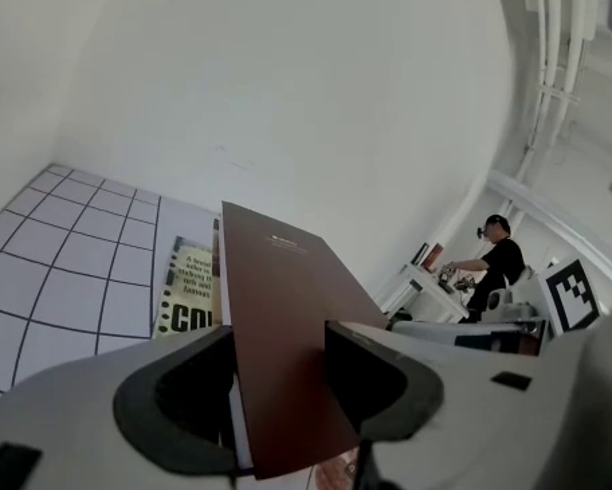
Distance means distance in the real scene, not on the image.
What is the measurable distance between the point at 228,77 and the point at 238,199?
0.27 meters

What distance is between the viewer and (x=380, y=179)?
2.334ft

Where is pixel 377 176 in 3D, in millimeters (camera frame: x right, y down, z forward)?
(260, -240, 692)

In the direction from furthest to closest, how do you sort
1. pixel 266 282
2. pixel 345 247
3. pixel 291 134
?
pixel 345 247, pixel 291 134, pixel 266 282

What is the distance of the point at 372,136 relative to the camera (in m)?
0.57

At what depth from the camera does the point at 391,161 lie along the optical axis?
686 millimetres

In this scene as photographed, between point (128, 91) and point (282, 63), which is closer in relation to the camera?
point (128, 91)

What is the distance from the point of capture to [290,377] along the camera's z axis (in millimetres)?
84

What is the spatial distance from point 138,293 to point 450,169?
1412 mm

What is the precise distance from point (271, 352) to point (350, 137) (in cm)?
58.3

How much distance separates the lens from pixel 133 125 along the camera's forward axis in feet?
0.80

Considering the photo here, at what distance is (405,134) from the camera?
644mm

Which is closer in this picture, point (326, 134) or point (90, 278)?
point (90, 278)

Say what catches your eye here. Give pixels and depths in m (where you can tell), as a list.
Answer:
- person [497, 262]
- brown book [275, 289]: 0.114 m

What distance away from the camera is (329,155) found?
1.734 feet

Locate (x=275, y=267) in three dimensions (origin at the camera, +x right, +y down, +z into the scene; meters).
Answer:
(-0.019, 0.014, 0.125)

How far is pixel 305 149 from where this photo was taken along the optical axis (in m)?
0.48

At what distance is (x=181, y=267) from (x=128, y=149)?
0.28 m
